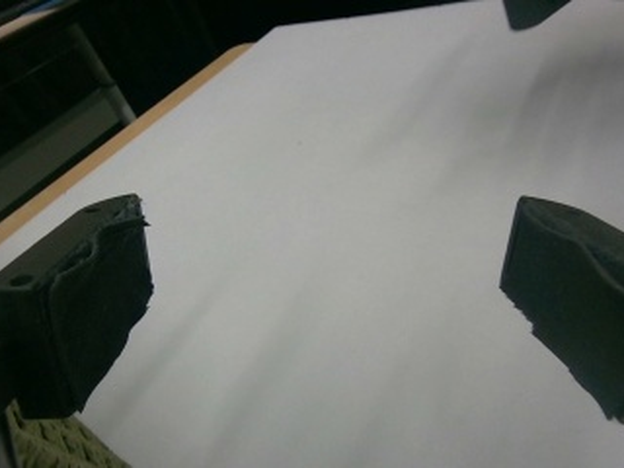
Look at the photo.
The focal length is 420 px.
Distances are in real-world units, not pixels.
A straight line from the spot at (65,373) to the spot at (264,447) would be 13.7 centimetres long.
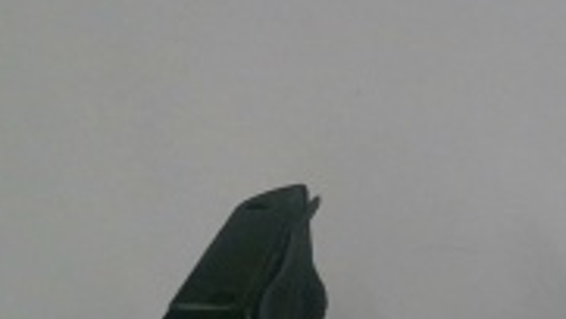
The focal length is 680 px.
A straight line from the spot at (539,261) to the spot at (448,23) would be 10.1 centimetres long.
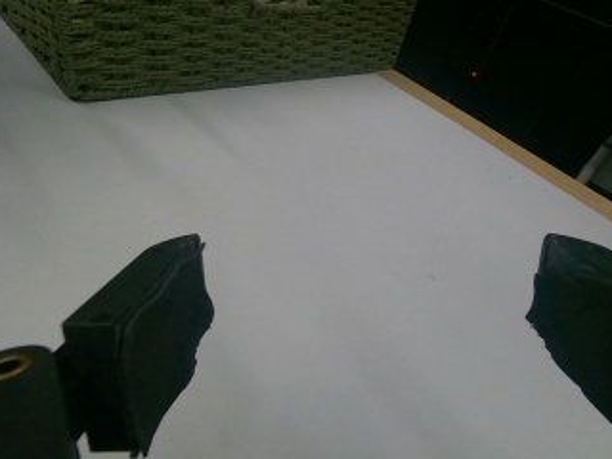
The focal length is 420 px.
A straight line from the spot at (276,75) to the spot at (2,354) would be 39.1 centimetres long.
